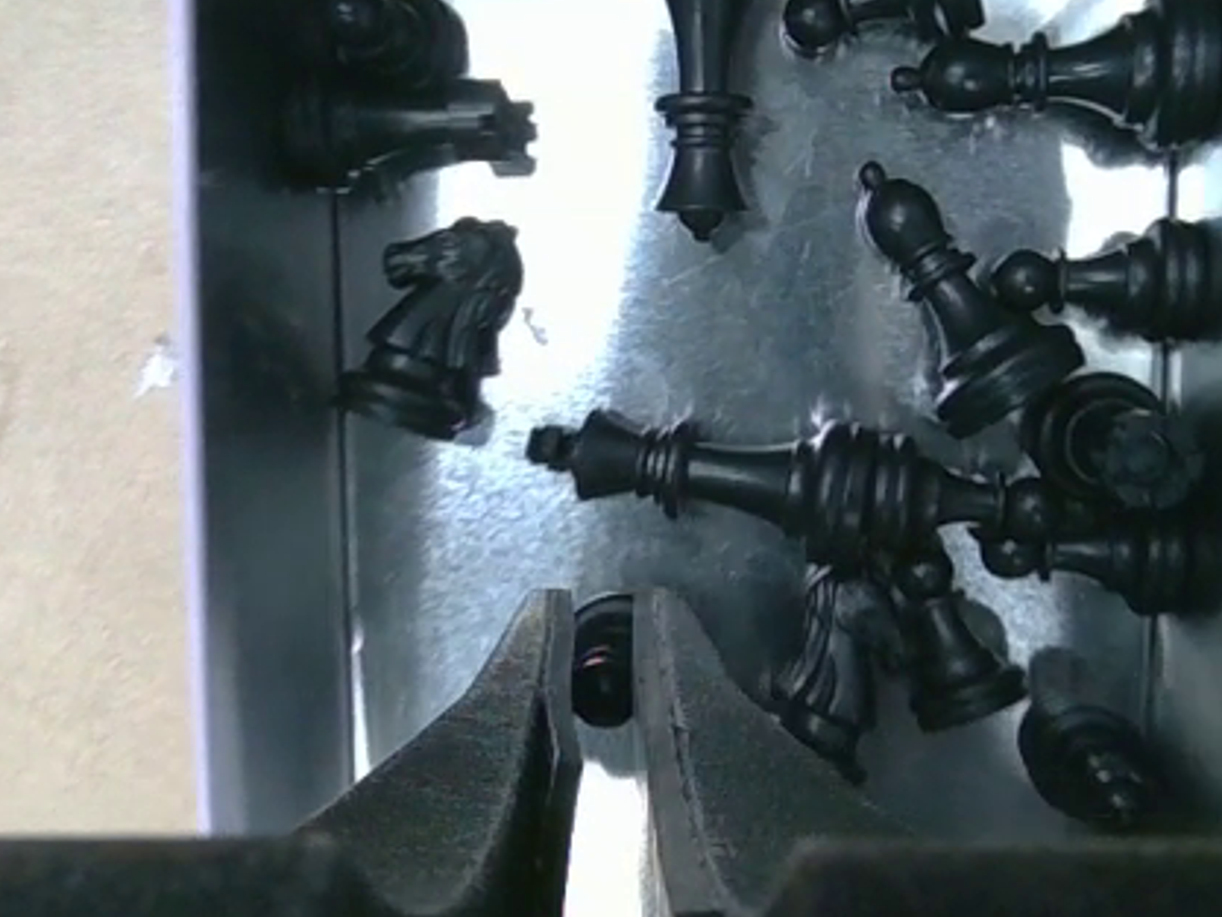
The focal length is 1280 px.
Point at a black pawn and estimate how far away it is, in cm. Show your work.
Pixel: (1012, 355)
Edges: (862, 165), (1024, 403)
Apparent size = sqrt((1024 - 862)^2 + (403 - 165)^2) = 288 px
Real size ≈ 3.8 cm
Depth = focal length * real size / apparent size = 1280 * 3.8 / 288 = 16.9 cm
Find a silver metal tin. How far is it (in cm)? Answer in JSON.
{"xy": [373, 537], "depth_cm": 18.5}
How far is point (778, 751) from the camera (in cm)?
9.5
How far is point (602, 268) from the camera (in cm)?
17.6
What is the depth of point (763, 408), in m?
0.176
